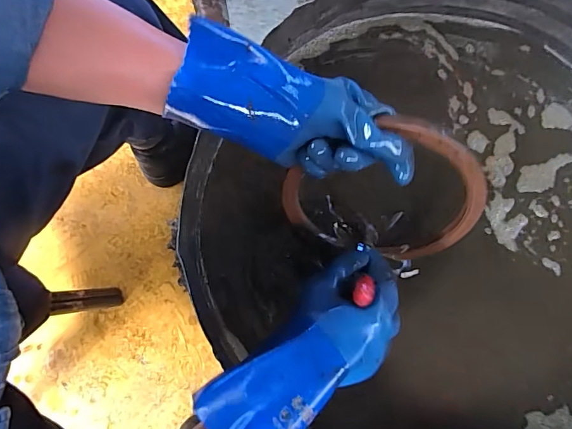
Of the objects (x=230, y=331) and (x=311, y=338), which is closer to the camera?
(x=311, y=338)

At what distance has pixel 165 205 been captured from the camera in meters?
0.803

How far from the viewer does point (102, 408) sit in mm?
731

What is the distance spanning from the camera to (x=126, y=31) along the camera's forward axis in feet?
1.043

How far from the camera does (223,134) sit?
1.153 ft

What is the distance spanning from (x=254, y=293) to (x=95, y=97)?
266mm

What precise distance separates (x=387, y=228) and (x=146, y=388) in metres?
0.516

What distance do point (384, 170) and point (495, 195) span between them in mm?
134

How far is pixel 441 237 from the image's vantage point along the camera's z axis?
0.455 meters

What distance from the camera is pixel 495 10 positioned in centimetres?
53.3

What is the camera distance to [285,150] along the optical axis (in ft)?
1.180

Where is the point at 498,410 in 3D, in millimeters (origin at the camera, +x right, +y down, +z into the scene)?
(236, 219, 476)

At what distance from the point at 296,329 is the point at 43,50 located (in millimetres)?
287

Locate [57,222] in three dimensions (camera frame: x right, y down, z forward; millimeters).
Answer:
(-440, 15, 792)

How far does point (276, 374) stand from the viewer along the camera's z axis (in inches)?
12.68

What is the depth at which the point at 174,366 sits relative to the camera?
0.752 metres

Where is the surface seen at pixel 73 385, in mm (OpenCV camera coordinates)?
(-383, 308, 742)

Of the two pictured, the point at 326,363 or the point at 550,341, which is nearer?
the point at 326,363

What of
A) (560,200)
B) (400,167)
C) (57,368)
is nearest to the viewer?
(400,167)

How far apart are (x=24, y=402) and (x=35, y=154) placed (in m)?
0.258

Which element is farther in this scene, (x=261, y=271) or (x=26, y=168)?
(x=261, y=271)

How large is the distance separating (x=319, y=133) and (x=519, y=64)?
14.19 inches

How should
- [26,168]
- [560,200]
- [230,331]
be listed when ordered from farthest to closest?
1. [560,200]
2. [230,331]
3. [26,168]
